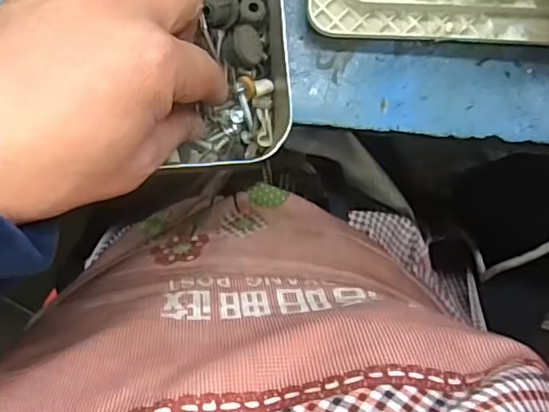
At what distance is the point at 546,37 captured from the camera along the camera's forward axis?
0.33m

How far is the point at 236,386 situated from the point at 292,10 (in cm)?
21.7

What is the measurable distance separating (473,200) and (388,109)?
475 mm

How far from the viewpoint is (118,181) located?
22.6cm

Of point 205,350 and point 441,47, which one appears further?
point 441,47

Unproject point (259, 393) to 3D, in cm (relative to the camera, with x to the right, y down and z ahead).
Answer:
(-0.6, 6.3, 20.6)

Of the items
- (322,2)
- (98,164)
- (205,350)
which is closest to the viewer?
(98,164)

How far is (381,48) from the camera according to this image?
33.8 centimetres

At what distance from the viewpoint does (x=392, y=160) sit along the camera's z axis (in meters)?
1.22

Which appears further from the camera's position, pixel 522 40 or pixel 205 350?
pixel 522 40

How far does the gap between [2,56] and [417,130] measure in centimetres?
23.3

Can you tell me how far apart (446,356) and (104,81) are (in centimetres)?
15.6

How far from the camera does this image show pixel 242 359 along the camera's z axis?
0.21 meters

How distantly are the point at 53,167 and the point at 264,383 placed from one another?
10.6 centimetres

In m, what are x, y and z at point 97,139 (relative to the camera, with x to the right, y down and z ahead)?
(-0.065, -0.025, 0.203)

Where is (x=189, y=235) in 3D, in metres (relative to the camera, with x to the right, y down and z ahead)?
(-0.051, 0.016, 0.335)

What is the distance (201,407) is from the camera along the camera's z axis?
0.20 m

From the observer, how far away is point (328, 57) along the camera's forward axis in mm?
332

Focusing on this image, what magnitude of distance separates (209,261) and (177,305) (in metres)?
0.05

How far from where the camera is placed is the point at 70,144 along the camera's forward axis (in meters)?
0.20

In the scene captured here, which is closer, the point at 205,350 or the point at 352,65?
the point at 205,350

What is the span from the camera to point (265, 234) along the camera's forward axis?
0.34 m

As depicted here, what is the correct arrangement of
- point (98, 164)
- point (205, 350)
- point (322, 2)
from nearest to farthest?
point (98, 164)
point (205, 350)
point (322, 2)
